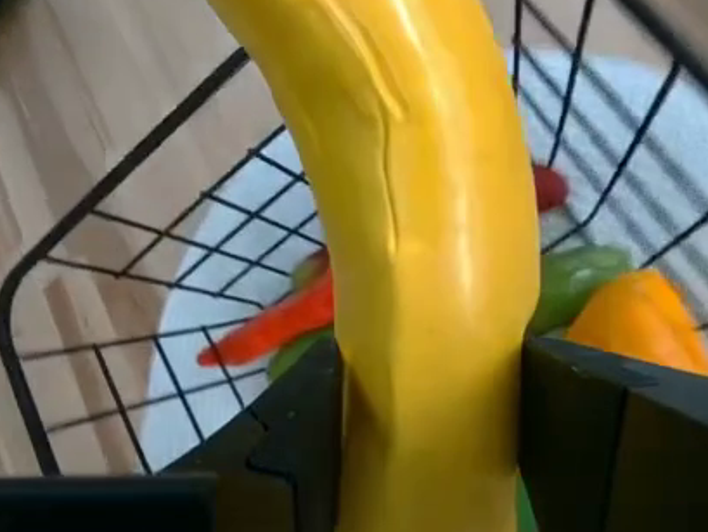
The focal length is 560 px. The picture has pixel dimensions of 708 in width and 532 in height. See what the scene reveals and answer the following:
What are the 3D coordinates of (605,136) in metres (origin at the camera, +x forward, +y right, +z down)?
(0.240, 0.109, -0.056)

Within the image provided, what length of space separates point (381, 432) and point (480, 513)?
0.022m

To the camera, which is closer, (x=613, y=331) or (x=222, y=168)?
(x=613, y=331)

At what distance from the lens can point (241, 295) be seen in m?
0.311

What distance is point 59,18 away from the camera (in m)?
0.389

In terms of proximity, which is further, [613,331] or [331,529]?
[613,331]

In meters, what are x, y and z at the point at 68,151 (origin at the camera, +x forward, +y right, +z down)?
(0.375, -0.190, -0.076)

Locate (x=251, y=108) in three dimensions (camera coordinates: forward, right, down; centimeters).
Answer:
(31.8, -5.8, -8.9)

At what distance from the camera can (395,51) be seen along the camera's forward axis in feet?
0.273

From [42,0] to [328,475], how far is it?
44.0cm

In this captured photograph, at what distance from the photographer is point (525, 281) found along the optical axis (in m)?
0.095

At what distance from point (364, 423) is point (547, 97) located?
205mm

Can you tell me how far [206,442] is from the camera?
0.066 metres

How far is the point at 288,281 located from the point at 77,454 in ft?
0.602

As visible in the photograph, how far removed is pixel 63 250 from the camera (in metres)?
0.370

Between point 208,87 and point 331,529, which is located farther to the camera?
point 208,87

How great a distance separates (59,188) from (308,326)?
9.28 inches

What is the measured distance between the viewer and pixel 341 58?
0.084 m

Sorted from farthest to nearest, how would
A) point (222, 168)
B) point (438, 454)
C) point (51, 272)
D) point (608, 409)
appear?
point (51, 272)
point (222, 168)
point (438, 454)
point (608, 409)

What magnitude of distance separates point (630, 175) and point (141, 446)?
0.295 meters

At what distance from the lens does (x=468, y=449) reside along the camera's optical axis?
90 mm

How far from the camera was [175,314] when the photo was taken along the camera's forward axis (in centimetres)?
32.7

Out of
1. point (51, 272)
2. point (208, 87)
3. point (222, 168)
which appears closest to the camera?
point (208, 87)
